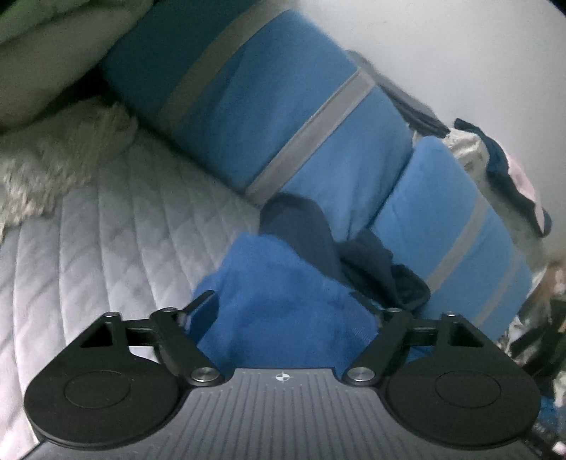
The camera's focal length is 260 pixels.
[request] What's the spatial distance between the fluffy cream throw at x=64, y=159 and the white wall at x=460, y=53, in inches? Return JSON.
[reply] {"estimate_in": 38.9}
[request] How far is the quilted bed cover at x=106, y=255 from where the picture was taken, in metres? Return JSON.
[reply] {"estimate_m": 0.208}
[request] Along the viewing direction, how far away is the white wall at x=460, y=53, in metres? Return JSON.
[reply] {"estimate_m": 0.521}
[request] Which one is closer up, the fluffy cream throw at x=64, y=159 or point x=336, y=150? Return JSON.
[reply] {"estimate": "fluffy cream throw at x=64, y=159"}
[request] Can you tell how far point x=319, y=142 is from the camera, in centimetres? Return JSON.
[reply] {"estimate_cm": 40.0}
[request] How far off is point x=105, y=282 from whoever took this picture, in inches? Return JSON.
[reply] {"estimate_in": 7.4}
